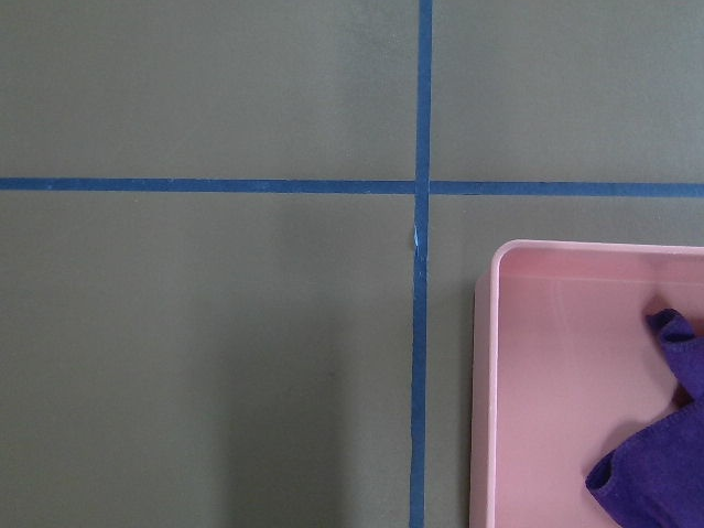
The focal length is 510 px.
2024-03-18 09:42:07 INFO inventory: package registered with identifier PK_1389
How much distance separates the camera from the pink tray at (518, 363)? In meters, please. Answer in JSON.
=> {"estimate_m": 0.362}
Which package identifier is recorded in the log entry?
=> The recorded package identifier is PK_1389.
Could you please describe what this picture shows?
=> The picture shows a grey surface marked with crossing blue lines, with a pink container holding a purple fabric item at the lower right.
Tell me how far it is between the purple cloth at (651, 462) and the pink tray at (518, 363). In meters, please. Answer in JSON.
=> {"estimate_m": 0.105}
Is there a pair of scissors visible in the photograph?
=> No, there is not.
Check whether the distance from the camera to the purple cloth at (651, 462) exceeds 0.2 m. Answer in JSON.
=> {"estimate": true}
